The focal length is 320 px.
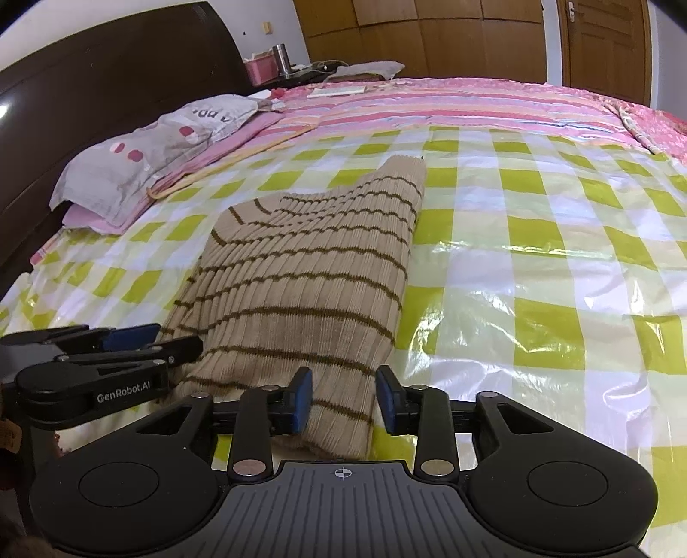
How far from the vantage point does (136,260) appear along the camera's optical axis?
40.7 cm

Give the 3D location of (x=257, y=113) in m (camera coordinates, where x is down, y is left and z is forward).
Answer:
(-0.544, 0.259, 0.821)

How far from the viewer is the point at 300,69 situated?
4.674ft

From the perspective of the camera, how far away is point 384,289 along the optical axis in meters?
0.202

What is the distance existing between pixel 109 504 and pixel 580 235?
357mm

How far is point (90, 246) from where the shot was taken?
1.637 ft

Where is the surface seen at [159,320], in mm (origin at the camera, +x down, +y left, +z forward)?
(26, 192, 293)

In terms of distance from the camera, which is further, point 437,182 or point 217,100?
point 217,100

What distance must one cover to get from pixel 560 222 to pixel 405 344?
0.699ft

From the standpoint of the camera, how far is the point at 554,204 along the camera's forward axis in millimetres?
288

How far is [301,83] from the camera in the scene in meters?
1.229

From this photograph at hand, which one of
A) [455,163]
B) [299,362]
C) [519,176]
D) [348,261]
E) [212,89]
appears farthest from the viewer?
[212,89]

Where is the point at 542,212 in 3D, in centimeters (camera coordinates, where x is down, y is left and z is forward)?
(-8.7, -20.7, 28.2)

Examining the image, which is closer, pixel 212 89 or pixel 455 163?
pixel 455 163

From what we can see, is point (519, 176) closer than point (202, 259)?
No

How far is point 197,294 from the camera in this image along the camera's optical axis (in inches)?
9.21

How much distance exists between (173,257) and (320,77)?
1356mm

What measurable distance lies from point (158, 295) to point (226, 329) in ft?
0.612

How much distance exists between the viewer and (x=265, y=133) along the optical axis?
2.566 ft

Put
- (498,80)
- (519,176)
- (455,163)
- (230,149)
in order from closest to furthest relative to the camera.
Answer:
(519,176) < (455,163) < (230,149) < (498,80)

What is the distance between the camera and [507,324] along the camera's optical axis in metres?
0.208

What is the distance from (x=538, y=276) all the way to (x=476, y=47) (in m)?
2.140

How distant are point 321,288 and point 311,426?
81mm
